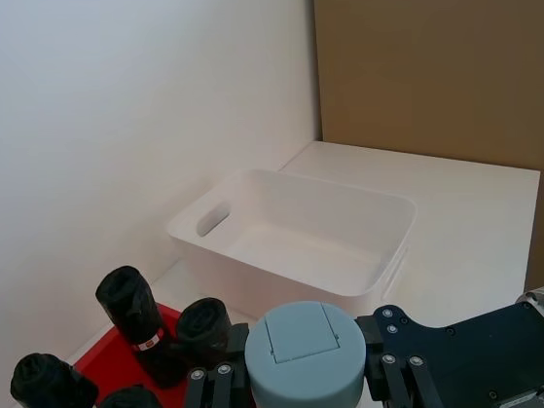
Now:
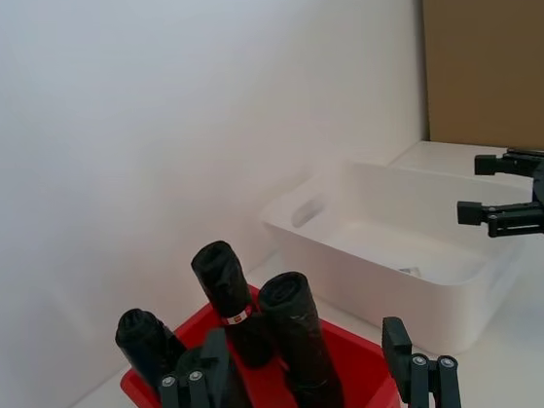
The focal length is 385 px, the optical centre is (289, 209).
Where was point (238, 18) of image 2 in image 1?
[133, 18]
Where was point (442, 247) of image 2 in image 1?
[340, 249]
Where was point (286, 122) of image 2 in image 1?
[187, 127]
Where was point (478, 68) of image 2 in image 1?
[365, 77]
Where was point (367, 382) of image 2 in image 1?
hidden
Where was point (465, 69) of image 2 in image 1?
[355, 77]
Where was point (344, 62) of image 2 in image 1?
[244, 66]
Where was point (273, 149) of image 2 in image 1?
[174, 156]
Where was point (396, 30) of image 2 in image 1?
[292, 35]
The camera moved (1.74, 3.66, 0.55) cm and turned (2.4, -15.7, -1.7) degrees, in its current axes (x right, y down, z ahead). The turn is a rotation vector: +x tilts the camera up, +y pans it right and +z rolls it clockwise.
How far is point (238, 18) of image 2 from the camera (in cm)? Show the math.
In image 1: (133, 18)
Lens distortion: small
Corrected for the turn = (133, 18) rotated by (-2.4, 15.7, 1.7) degrees = (253, 47)
Disparity in y = 47 - 18 = 29 px
Pixels from centre = 47 - 209 = -162 px
Depth = (focal length * move down - pixels from centre * move ahead) / disparity = (385 * 3.66 - (-162) * 0.55) / 29 = (1409.1 - (-89.1)) / 29 = 1498.2 / 29 = 51.7 cm
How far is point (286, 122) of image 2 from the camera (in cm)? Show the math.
In image 1: (187, 127)
Lens distortion: small
Corrected for the turn = (187, 127) rotated by (-2.4, 15.7, 1.7) degrees = (297, 145)
Disparity in y = 145 - 122 = 23 px
Pixels from centre = 145 - 209 = -64 px
Depth = (focal length * move down - pixels from centre * move ahead) / disparity = (385 * 3.66 - (-64) * 0.55) / 23 = (1409.1 - (-35.2)) / 23 = 1444.3 / 23 = 62.8 cm
